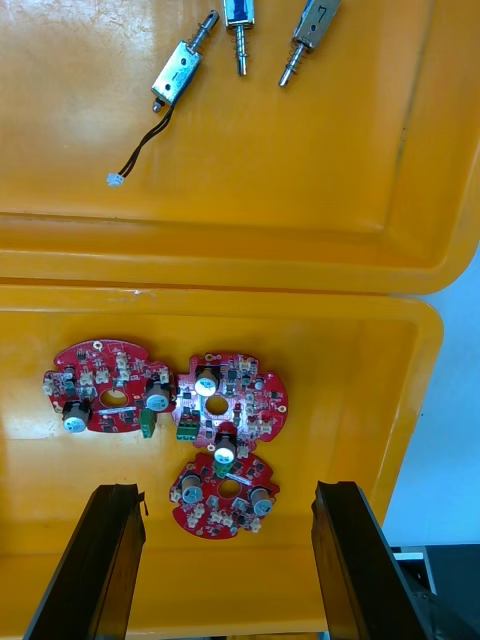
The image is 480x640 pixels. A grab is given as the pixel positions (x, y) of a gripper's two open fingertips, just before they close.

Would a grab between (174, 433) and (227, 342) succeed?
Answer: Yes

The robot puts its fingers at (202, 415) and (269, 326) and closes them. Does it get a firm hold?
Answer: No

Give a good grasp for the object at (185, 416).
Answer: [[155, 439], [175, 350]]

